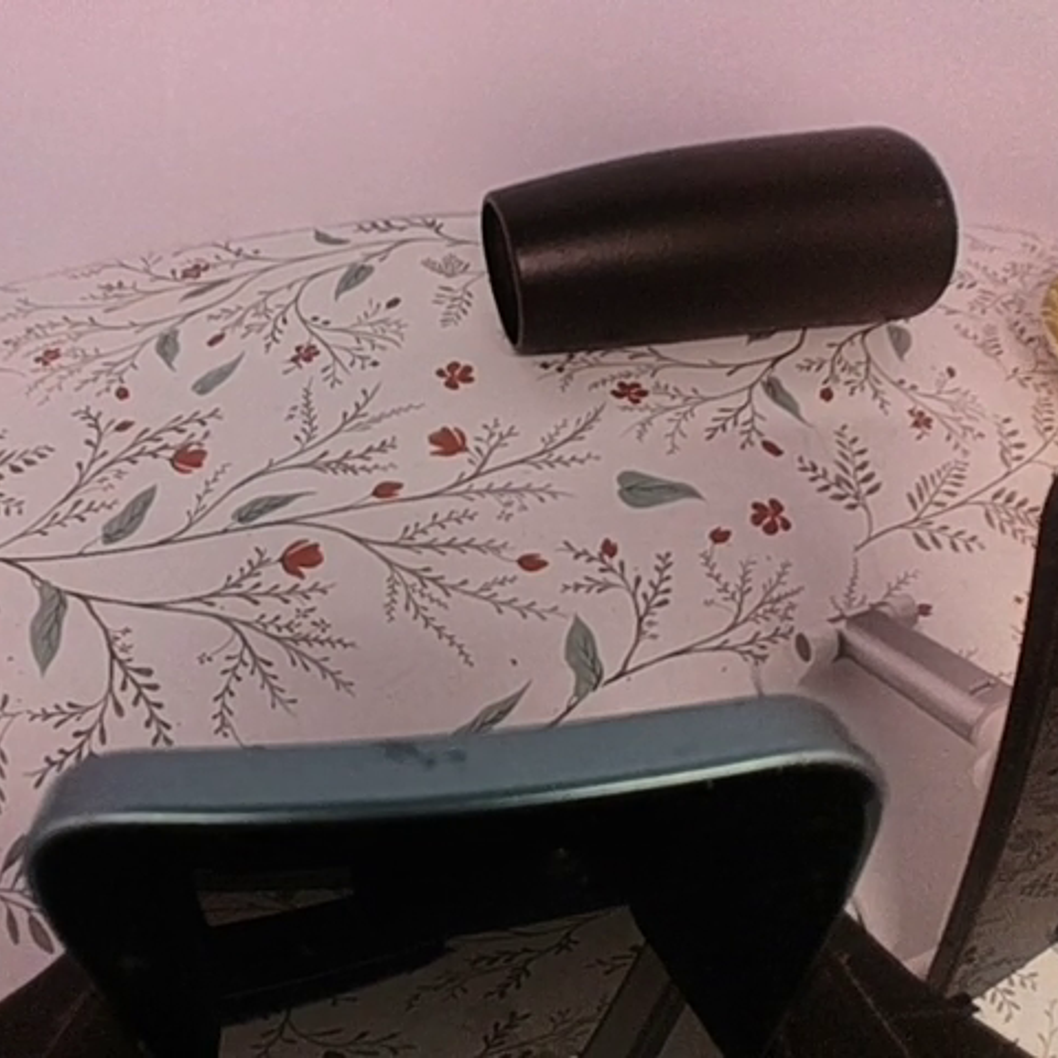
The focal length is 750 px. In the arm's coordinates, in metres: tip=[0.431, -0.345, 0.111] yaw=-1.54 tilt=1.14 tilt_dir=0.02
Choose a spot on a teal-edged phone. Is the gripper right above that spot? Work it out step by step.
Teal-edged phone: at (450, 776)
Spot straight below the gripper: (478, 899)
Error right in the image ≈ -0.002 m
Error up in the image ≈ 0.000 m
Image right, in the arm's axes = (cos(yaw), sin(yaw)) = (cos(-1.54), sin(-1.54)) = (0.031, -1.000)
Image up, in the arm's axes = (-sin(yaw), cos(yaw)) = (1.000, 0.031)
Move = error right * image right + error up * image up = -0.002 * (0.031, -1.000) + 0.000 * (1.000, 0.031) = (0.000, 0.002) m
Target = tip + move = (0.431, -0.345) + (0.000, 0.002) = (0.431, -0.343) m
Length of the move = sqrt(0.000^2 + 0.002^2) = 0.002 m
Lined up (within 0.02 m)? 0.002 < 0.02, so yes
